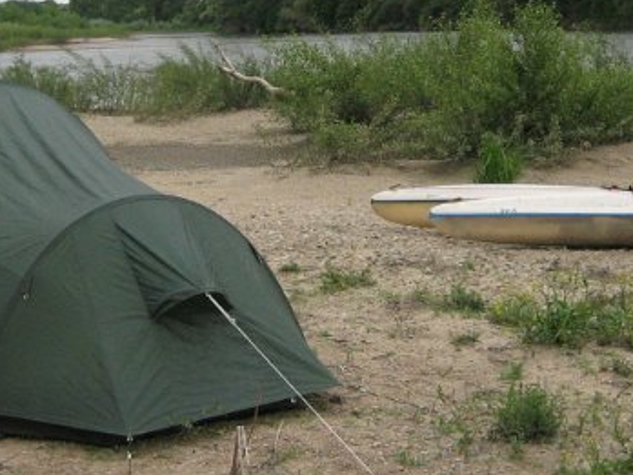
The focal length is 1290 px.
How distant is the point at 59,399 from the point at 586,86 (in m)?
10.7

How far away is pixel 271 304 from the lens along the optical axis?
6.87m

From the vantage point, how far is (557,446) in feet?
19.5

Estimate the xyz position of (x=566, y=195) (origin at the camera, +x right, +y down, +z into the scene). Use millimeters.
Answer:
(2103, -352, 10772)

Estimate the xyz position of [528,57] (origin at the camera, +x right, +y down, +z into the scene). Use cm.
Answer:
(253, -215, 1520)

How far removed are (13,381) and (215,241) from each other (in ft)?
4.19

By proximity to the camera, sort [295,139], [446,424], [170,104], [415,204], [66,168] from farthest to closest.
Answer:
[170,104] → [295,139] → [415,204] → [66,168] → [446,424]

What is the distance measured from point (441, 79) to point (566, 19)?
3979 centimetres

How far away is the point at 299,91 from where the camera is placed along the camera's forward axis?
1762cm

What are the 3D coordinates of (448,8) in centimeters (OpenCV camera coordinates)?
(491, -853, 4736)

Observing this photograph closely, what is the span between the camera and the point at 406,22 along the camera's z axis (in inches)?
1992

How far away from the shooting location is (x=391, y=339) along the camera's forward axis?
7.80 metres

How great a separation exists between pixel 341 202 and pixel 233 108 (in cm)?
1017

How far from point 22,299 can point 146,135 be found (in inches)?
586

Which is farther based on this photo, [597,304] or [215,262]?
[597,304]

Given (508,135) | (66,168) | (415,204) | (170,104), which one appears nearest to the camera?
(66,168)

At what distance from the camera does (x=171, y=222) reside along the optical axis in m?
6.64

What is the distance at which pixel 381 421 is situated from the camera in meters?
6.38

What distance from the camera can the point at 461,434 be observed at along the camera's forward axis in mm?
6139

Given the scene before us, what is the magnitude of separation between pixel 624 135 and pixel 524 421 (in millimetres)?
10817

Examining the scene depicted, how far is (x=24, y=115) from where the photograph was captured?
7.70 metres

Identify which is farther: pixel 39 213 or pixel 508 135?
pixel 508 135

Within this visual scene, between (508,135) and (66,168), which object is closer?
(66,168)
